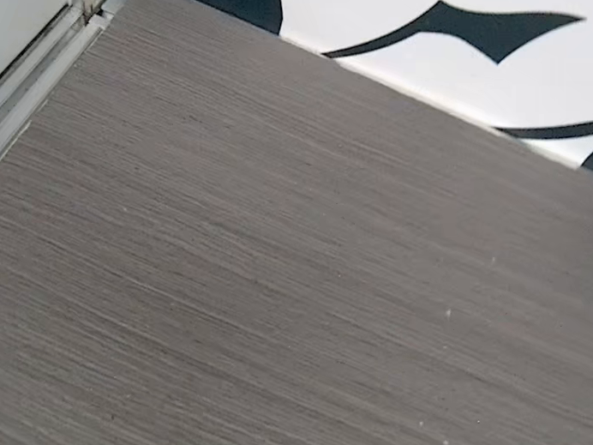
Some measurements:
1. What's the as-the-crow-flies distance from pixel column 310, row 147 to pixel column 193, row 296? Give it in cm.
13.6 centimetres
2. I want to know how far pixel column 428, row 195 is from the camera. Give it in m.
0.399 metres
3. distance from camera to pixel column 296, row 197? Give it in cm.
37.0 centimetres
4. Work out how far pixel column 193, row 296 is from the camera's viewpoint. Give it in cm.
31.4 centimetres
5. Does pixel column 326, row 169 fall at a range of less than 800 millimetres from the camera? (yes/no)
yes
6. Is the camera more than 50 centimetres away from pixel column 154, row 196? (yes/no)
no
